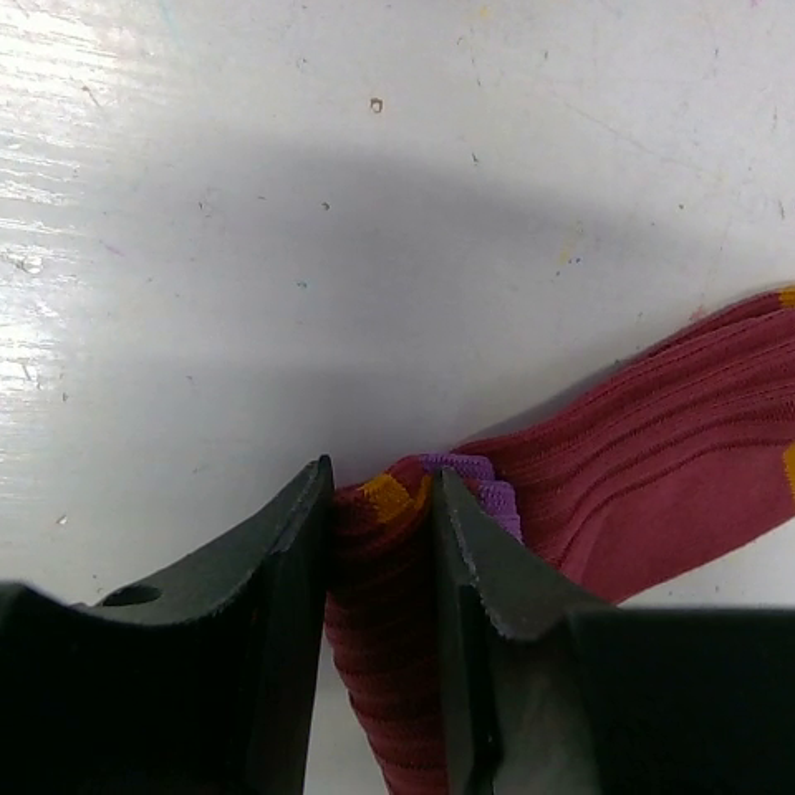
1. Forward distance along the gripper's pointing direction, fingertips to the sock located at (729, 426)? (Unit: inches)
Looks like 1.0 inches.
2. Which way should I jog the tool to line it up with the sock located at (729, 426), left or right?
Hmm, right.
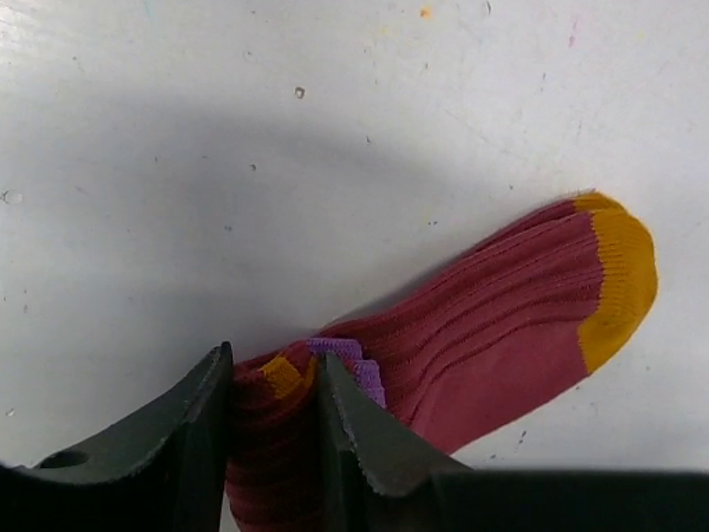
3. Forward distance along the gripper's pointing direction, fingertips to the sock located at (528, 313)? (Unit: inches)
Looks like 1.3 inches.
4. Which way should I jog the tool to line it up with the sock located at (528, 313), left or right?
Hmm, right.
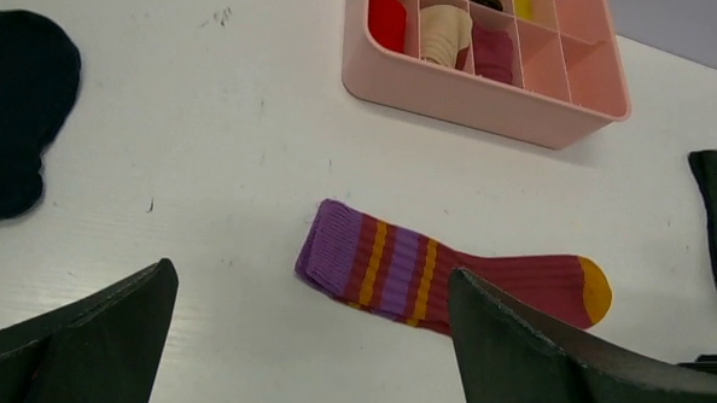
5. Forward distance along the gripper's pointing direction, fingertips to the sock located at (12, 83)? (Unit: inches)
Looks like 9.2 inches.
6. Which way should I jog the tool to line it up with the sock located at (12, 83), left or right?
Hmm, left.
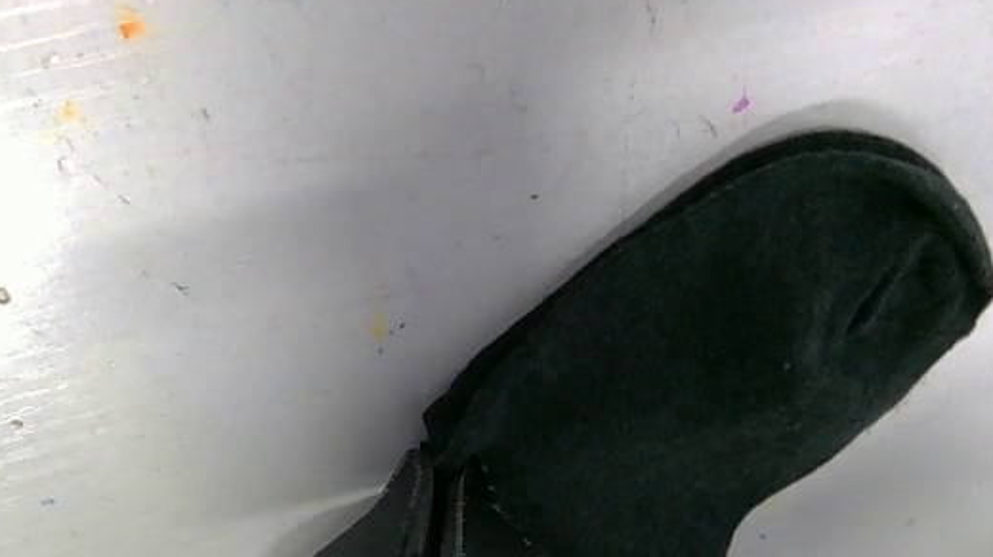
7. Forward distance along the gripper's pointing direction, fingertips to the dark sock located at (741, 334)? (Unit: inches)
Looks like 0.9 inches.
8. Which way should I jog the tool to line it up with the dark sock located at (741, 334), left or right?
Hmm, right.
